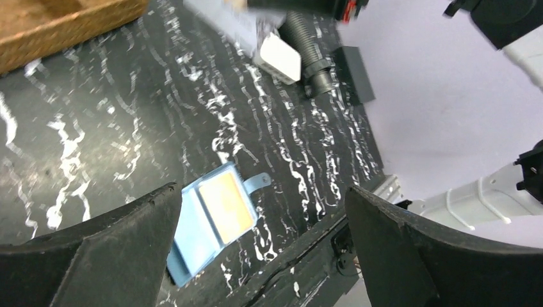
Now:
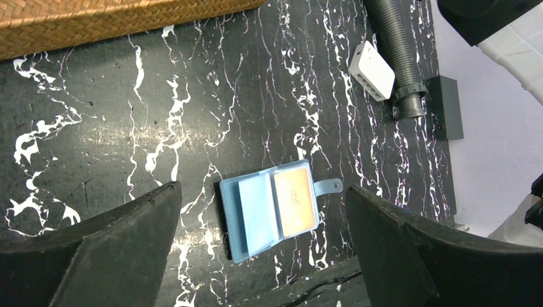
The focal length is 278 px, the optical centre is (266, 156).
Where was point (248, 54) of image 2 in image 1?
[140, 70]
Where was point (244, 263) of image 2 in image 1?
[190, 283]
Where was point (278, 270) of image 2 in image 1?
[228, 276]
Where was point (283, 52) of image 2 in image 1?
[179, 60]
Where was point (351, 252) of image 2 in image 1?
[296, 234]
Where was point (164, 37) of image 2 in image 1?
[28, 76]
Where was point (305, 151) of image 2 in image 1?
[227, 154]
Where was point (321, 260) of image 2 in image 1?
[269, 252]
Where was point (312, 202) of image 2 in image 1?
[245, 201]
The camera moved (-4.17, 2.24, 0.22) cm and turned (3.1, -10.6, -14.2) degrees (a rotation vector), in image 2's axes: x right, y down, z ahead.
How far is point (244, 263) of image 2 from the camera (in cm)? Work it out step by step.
Same point in image 1: (190, 283)
Lens distortion: small
Without the rotation = (190, 283) rotated by (-3.1, 10.6, 14.2) degrees = (212, 280)
Shift in x = 212 - 244 = -32 px
Pixels from centre = 212 - 266 = -54 px
Depth = (focal length * move right - pixels from centre * move ahead) / shift = (278 * (-4.17) - (-54) * 0.22) / (-32) = (-1159.26 - (-11.88)) / (-32) = -1147.38 / (-32) = 35.9 cm
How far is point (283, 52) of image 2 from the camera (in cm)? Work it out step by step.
Same point in image 1: (179, 60)
Lens distortion: small
Without the rotation = (179, 60) rotated by (-3.1, 10.6, 14.2) degrees = (256, 68)
Shift in x = 256 - 283 = -27 px
Pixels from centre = 256 - 266 = -10 px
Depth = (focal length * move right - pixels from centre * move ahead) / shift = (278 * (-4.17) - (-10) * 0.22) / (-27) = (-1159.26 - (-2.2)) / (-27) = -1157.06 / (-27) = 42.9 cm
